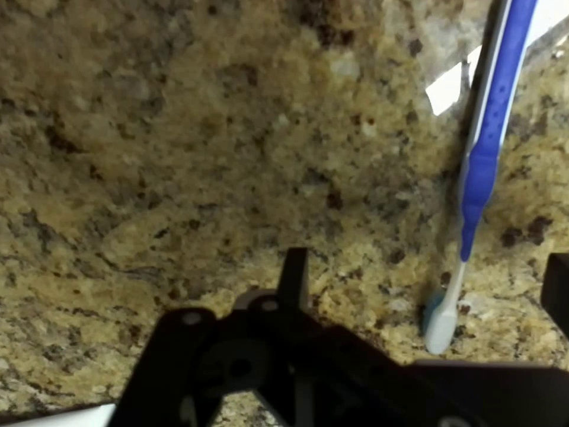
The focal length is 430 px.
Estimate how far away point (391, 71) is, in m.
0.152
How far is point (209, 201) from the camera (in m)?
0.172
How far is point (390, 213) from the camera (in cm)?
17.7
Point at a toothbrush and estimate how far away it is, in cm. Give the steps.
Position in the image: (504, 58)
Endpoints: (461, 171), (495, 179)
Size in the image = √((495 - 461)² + (179 - 171)²) = 35 px
Actual size ≈ 1.3 cm
Depth = focal length × actual size / size in the image = 430 × 1.3 / 35 = 16.0 cm
